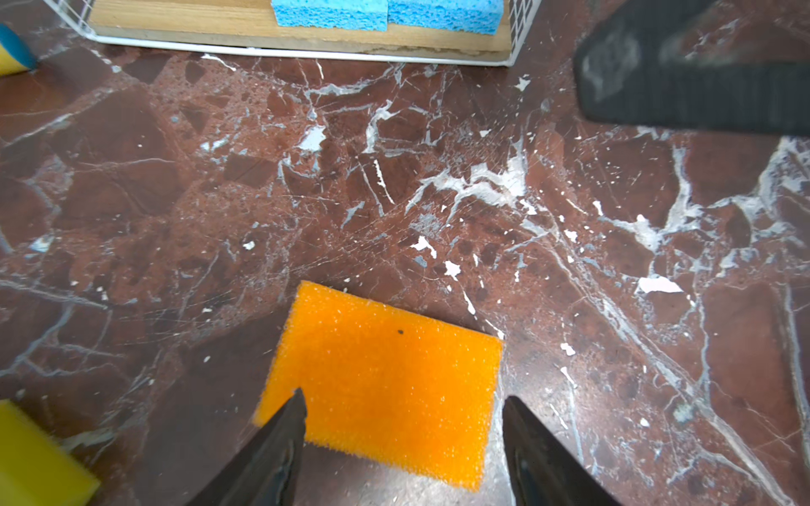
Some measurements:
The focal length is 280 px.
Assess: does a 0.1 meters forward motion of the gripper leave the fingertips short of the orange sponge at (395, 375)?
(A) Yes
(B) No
B
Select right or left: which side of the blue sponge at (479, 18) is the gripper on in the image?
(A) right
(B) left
B
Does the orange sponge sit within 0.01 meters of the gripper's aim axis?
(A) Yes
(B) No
B
